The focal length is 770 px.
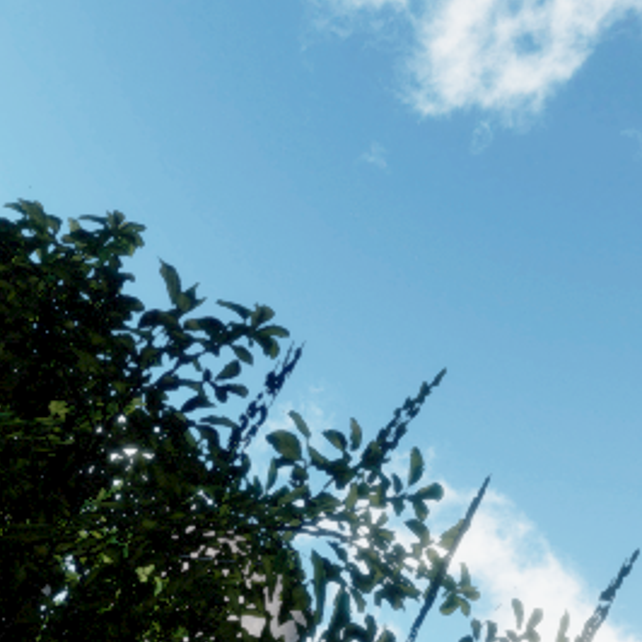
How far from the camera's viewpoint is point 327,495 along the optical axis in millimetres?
6253

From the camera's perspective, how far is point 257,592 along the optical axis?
367cm

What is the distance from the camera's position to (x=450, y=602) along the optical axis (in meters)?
6.04

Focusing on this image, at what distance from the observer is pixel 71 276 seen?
10.7ft

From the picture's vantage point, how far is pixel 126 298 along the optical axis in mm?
3328

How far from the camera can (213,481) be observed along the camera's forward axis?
7877 millimetres

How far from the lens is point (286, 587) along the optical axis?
3.43m
